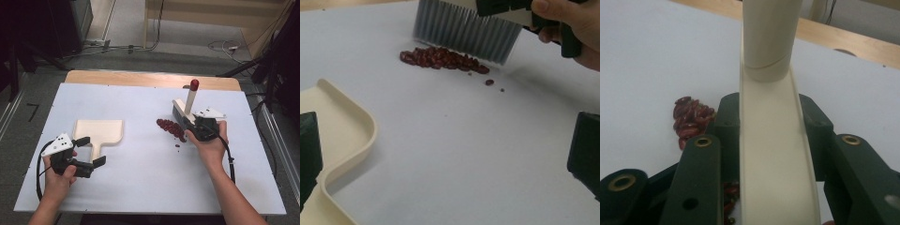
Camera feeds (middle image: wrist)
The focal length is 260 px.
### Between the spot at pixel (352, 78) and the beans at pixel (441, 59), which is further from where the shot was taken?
the beans at pixel (441, 59)

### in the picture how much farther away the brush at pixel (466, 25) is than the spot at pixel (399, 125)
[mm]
about 129 mm

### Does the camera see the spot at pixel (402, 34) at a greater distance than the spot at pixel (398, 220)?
yes

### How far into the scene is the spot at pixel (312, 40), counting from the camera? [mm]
about 315 mm

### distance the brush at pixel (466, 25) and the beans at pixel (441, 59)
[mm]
about 63 mm

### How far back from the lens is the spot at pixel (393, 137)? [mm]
about 232 mm

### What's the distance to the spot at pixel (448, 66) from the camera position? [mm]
about 363 mm

